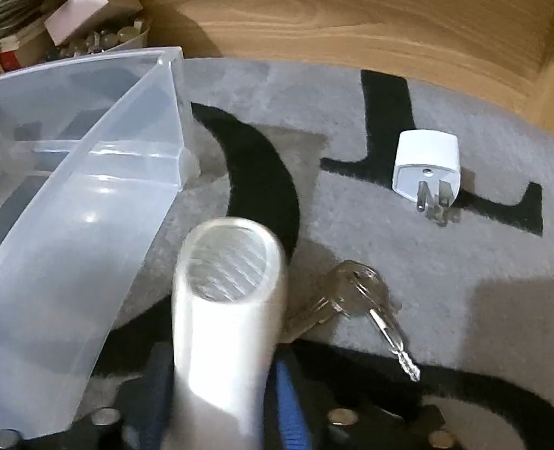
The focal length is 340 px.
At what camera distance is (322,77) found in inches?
10.55

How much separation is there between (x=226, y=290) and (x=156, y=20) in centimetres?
33.6

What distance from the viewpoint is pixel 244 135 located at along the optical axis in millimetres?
214

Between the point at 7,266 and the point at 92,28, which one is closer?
the point at 7,266

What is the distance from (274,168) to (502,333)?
15.4 cm

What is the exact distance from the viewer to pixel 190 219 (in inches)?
6.60

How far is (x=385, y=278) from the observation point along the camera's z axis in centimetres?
15.1

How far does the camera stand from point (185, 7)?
293 millimetres

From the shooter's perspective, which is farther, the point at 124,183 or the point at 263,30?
the point at 263,30

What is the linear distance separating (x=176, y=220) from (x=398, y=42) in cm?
29.2

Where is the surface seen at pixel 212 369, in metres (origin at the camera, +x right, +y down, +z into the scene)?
(-0.018, 0.043, 0.092)

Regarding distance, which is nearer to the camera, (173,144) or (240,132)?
(173,144)

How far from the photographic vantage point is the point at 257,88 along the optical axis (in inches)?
10.00

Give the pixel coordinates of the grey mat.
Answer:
[474, 336]

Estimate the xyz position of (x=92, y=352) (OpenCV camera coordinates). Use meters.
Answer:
(-0.073, 0.051, 0.113)

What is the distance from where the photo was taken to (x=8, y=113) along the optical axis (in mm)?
165

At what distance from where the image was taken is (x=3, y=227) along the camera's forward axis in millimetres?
159

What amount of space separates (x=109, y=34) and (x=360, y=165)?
9.83 inches

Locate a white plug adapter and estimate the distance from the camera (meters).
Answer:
(428, 165), 0.162 meters
